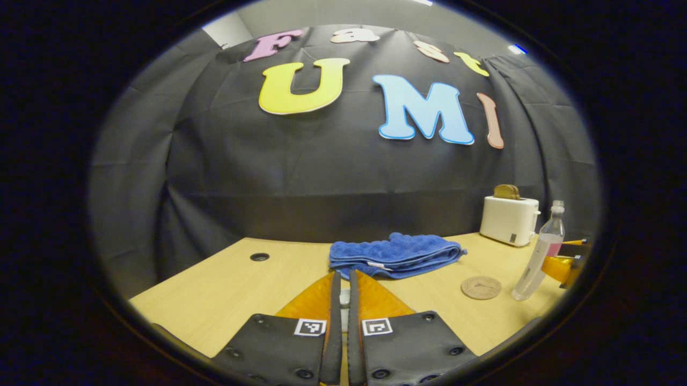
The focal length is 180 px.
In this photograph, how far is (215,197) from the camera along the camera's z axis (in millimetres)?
530

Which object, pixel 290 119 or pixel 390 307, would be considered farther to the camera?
pixel 290 119

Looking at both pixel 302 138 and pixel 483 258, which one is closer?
pixel 483 258

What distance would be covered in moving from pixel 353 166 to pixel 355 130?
0.14 meters

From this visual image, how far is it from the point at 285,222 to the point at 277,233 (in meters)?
0.06

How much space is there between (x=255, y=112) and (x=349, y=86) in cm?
36.0

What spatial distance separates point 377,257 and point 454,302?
21.4cm

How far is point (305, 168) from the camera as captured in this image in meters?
0.53

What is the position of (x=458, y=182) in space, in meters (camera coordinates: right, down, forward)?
(0.411, -0.059, 0.523)

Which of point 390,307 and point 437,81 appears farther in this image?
point 437,81

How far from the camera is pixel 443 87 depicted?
0.48 metres

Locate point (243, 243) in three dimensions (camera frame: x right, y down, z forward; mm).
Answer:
(-365, 192, 524)

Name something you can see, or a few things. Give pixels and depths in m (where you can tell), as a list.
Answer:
- lid [344,297]: 0.083 m
- bottle [538,259]

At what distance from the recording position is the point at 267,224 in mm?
560

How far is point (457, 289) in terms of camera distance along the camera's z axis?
24.0 centimetres

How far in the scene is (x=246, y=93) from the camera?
1.577 feet

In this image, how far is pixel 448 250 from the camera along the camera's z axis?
1.161ft

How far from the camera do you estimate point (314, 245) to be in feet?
1.83
